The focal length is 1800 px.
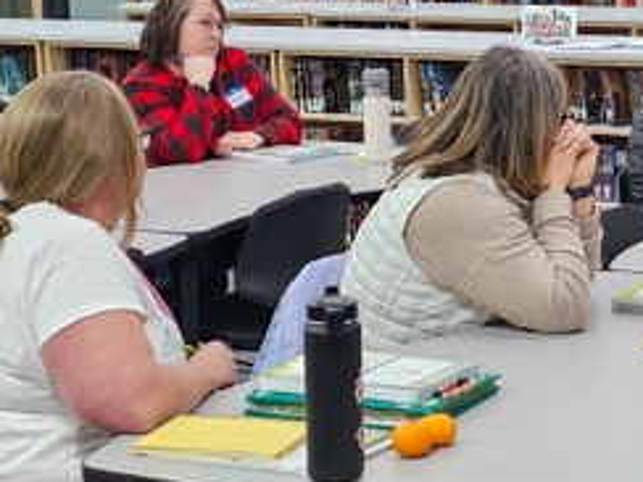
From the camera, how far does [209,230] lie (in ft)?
13.1

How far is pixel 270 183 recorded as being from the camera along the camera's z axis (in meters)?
4.61

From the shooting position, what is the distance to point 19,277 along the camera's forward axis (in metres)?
2.44

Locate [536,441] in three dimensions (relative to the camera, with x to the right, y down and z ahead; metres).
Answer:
(0.28, 0.26, 2.31)

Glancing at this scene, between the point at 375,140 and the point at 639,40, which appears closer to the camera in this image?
the point at 375,140

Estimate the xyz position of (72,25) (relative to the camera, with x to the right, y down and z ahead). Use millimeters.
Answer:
(-1051, -919, 7806)

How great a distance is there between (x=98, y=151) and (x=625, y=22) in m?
4.97

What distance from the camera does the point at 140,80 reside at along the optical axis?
5.14 meters

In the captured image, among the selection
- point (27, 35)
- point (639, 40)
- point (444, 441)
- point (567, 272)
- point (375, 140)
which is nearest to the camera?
point (444, 441)

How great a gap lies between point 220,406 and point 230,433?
20 centimetres

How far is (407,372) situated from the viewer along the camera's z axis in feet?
8.20

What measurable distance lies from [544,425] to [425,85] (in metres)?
4.53

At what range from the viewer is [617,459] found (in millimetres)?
2213

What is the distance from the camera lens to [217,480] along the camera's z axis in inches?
88.0

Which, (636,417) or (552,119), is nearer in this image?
(636,417)

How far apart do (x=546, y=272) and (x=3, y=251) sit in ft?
2.82

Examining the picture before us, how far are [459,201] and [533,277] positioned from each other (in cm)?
17

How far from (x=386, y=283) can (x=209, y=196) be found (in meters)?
1.58

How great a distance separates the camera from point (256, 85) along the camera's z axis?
5.37 meters

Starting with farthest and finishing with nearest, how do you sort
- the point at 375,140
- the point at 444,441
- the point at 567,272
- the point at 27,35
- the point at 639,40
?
the point at 27,35 > the point at 639,40 > the point at 375,140 > the point at 567,272 > the point at 444,441

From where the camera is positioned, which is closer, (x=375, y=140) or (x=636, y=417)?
(x=636, y=417)

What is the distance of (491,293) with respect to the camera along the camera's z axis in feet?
9.35

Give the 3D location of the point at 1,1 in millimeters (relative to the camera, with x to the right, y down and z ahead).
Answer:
(-2264, -1710, 13133)
